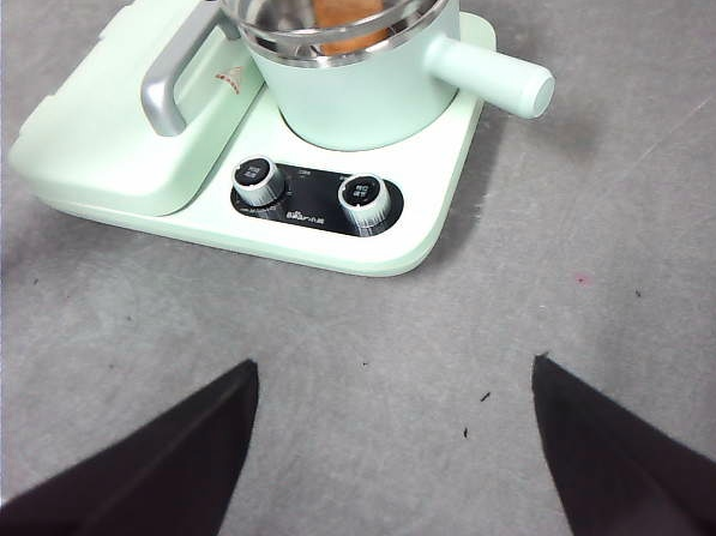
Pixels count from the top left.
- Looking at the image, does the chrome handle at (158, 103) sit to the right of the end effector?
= No.
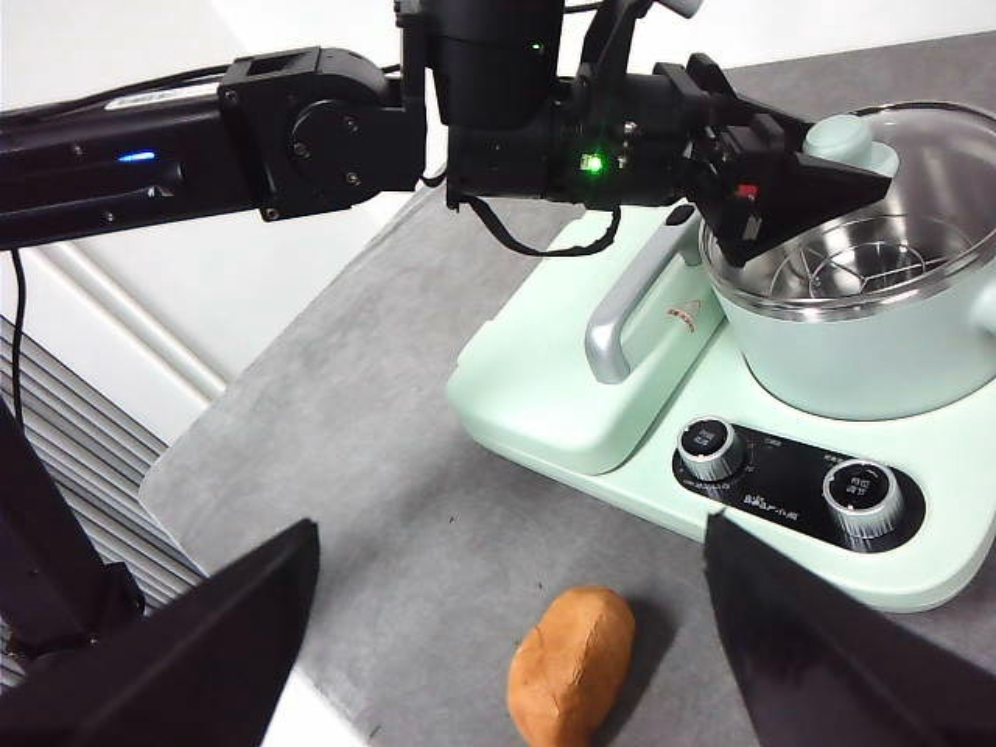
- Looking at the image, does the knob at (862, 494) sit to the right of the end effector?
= Yes.
